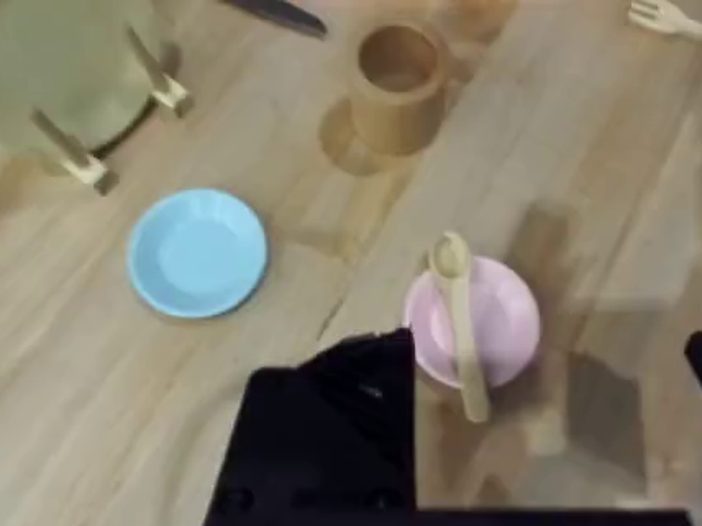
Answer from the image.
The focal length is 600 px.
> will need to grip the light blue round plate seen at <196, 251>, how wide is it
81 millimetres.
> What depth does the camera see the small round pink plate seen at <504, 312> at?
352 millimetres.
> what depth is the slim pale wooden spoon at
343 millimetres.
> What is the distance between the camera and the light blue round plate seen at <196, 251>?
354 millimetres.
